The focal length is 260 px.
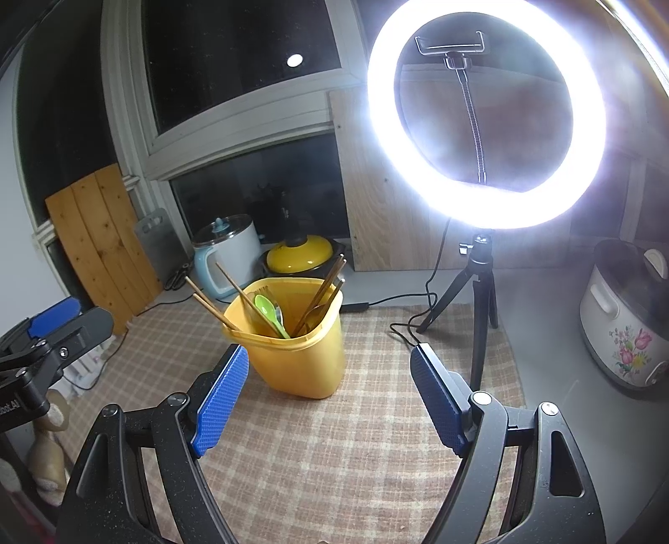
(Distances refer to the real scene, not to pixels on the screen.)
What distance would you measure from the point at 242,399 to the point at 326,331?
0.207 meters

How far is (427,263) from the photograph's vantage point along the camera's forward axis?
1.791 ft

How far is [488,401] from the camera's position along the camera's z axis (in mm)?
67

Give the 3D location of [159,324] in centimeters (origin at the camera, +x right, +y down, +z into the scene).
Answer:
(-44.3, 11.8, 55.6)

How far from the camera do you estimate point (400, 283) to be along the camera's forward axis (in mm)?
530

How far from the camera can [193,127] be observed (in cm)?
52.9

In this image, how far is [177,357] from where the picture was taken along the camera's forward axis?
44.8 cm

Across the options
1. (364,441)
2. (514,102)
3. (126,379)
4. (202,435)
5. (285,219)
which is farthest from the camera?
(285,219)

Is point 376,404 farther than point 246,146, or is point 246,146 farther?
point 246,146

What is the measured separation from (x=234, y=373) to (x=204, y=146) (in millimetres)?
663

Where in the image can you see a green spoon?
(268, 310)

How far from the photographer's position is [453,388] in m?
0.077

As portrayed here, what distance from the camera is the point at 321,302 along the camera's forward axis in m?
0.337

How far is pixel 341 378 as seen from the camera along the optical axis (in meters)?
0.357

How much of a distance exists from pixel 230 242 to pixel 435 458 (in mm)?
559

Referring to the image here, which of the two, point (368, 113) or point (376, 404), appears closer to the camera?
point (376, 404)

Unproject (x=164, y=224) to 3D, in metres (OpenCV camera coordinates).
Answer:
(-0.552, -0.181, 0.720)

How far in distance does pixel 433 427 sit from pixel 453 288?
18.6 centimetres

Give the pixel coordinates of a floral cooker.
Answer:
(627, 327)
